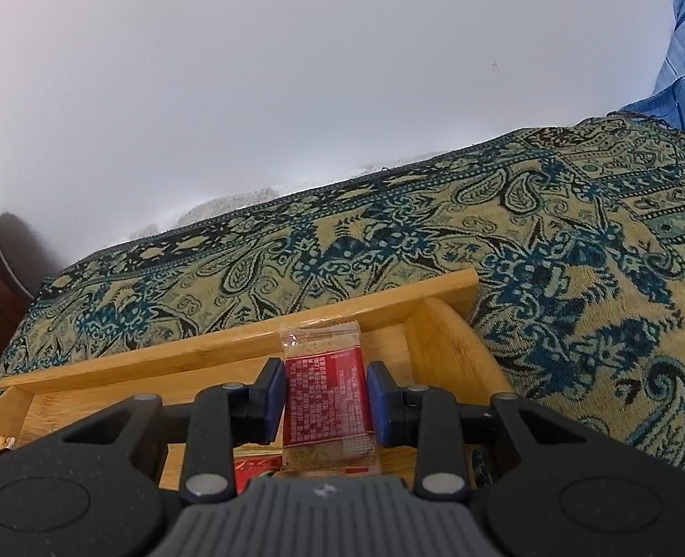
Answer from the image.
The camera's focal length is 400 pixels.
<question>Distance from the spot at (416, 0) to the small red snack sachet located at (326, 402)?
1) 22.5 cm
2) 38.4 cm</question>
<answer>2</answer>
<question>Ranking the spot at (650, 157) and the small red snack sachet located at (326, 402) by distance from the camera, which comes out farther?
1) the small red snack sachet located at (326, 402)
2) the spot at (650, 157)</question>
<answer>2</answer>
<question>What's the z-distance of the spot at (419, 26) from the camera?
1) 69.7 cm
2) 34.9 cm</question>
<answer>2</answer>
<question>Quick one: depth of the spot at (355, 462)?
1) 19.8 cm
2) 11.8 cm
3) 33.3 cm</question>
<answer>2</answer>
